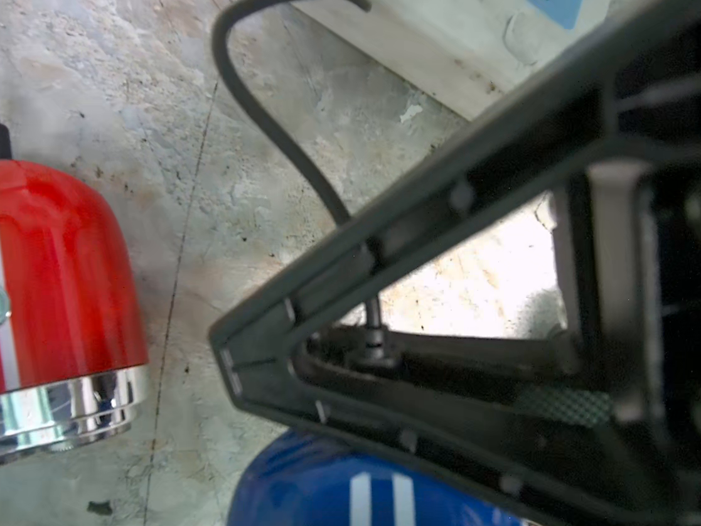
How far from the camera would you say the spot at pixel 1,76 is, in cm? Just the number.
13.9

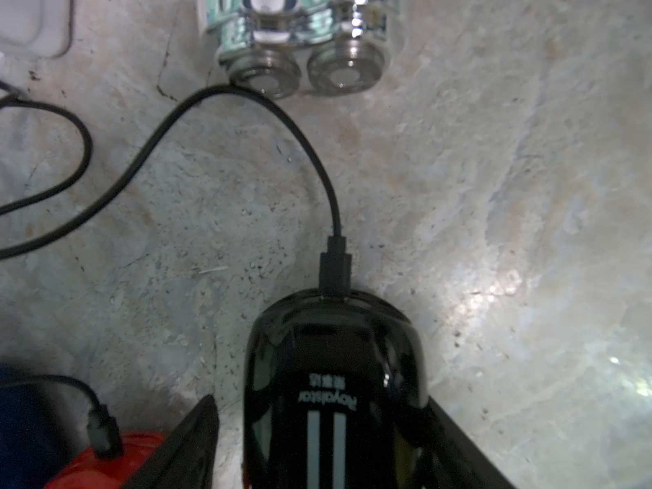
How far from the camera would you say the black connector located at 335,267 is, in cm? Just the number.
8.8

